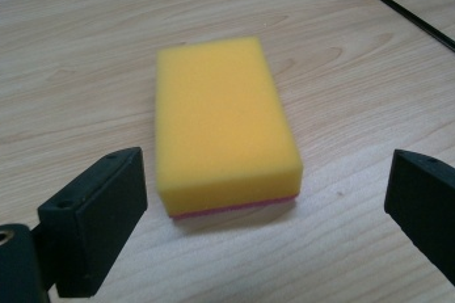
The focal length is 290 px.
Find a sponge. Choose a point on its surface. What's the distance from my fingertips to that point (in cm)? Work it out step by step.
Where the fingertips would meet: at (261, 164), depth ≈ 11.4 cm
Sponge: at (230, 165), depth ≈ 13.6 cm
Ahead = object depth − fingertip depth = 13.6 − 11.4 = 2.2 cm
Right of the fingertips ≈ -1.3 cm
Down from the fingertips ≈ 0.2 cm
Distance = √(ahead² + right² + down²) = √(2.2² + (-1.3)² + 0.2²) = 2.6 cm
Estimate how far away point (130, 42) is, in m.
0.255
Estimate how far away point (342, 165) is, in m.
0.169
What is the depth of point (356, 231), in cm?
14.5
